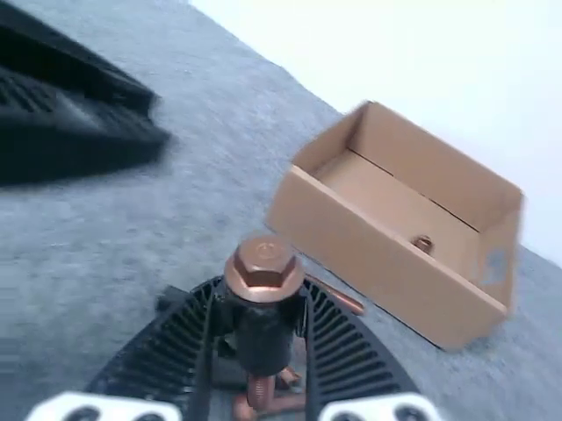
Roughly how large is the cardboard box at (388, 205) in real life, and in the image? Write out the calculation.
Real span: about 19.7 cm
Opposite edges: (304, 147), (512, 291)
Apparent span = sqrt((512 - 304)^2 + (291 - 147)^2) = 253 px
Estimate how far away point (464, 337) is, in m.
0.299
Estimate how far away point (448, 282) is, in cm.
27.9
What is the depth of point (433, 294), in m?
0.291
